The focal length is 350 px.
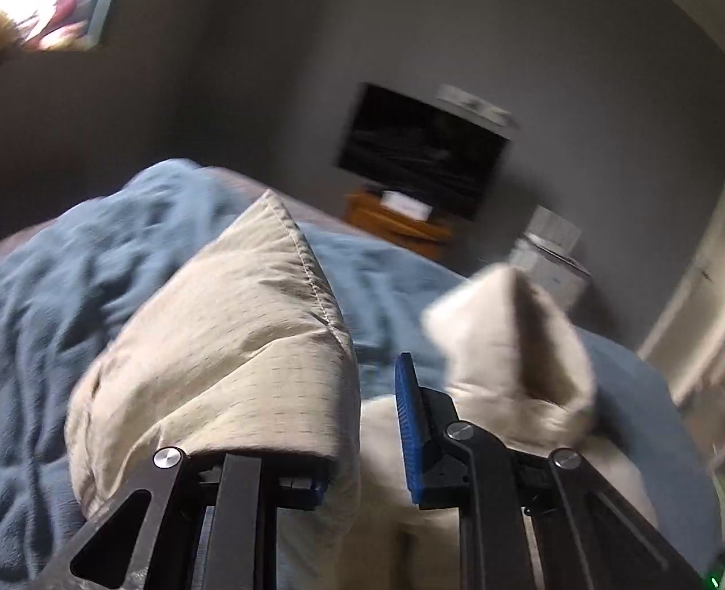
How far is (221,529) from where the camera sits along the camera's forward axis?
5.0 cm

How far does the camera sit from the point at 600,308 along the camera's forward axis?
1727 millimetres

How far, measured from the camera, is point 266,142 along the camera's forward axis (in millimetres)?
1682

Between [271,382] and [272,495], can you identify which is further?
[271,382]

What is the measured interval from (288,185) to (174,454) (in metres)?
1.827

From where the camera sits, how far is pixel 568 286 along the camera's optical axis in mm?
1526

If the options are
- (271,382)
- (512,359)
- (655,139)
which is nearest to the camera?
(271,382)

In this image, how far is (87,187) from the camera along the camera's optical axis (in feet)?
4.042

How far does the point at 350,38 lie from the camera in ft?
4.641

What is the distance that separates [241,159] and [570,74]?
1823 mm

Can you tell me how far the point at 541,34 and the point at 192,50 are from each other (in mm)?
1852

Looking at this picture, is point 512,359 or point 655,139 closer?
point 512,359

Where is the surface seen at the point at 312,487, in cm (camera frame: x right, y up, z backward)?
(-1.1, -4.3, -6.9)

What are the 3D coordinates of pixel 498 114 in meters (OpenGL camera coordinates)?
(0.667, 0.883, -1.471)

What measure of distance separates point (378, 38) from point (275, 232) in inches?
69.26

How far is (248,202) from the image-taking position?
727 mm

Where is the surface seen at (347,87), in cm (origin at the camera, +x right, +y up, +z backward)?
(-8.0, 102.6, -152.3)

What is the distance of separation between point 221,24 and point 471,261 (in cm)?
193.0

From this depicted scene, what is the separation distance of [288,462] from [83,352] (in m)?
0.370

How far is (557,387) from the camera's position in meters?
0.460

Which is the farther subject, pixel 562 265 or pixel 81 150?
pixel 562 265

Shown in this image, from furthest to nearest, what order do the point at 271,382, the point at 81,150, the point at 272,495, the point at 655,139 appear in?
the point at 655,139 → the point at 81,150 → the point at 271,382 → the point at 272,495

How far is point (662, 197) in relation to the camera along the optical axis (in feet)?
4.559
